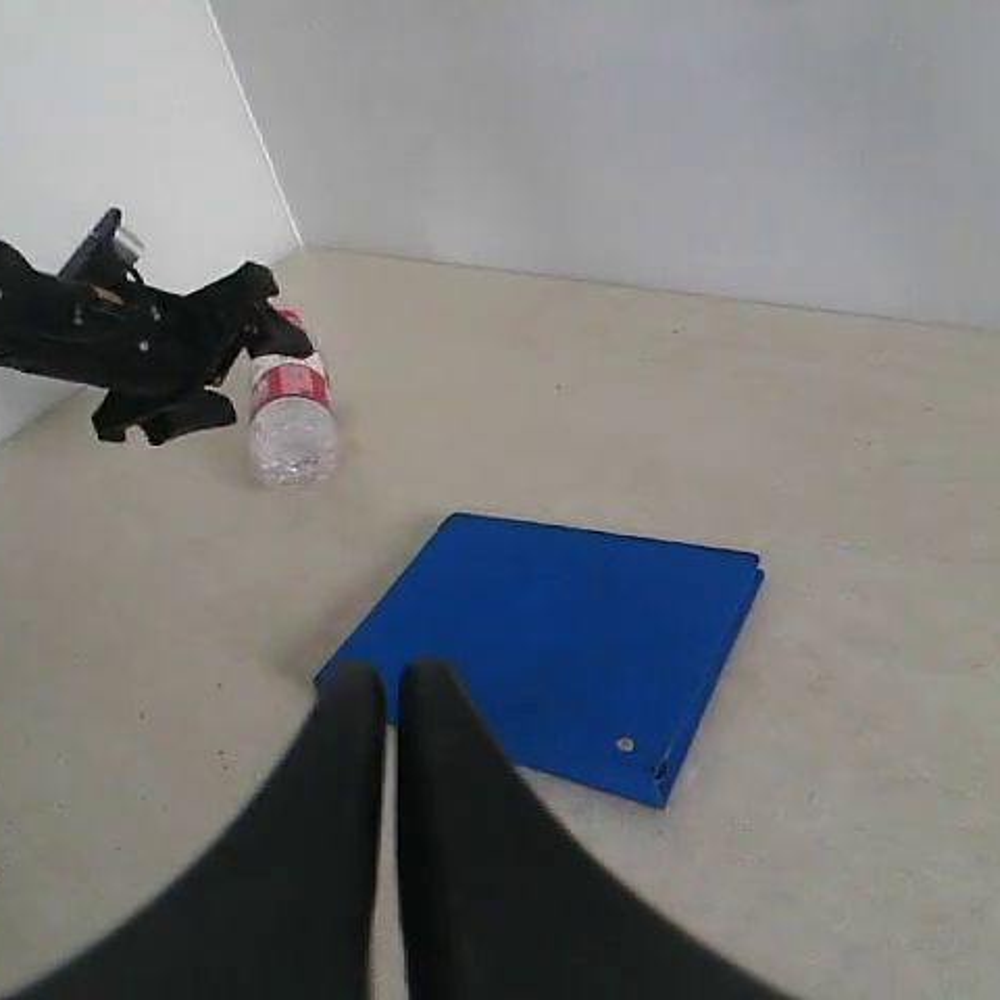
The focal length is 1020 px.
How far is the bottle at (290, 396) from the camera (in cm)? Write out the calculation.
Real size ≈ 5.3 cm
Edge pixels: (254, 397), (329, 396)
Apparent size = √((329 − 254)² + (397 − 396)²) = 75 px
Depth = focal length × real size ÷ apparent size = 1020 × 5.3 ÷ 75 = 72.1 cm
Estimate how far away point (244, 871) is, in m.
0.074
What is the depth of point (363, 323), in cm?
93.9
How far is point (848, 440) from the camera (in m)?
0.598
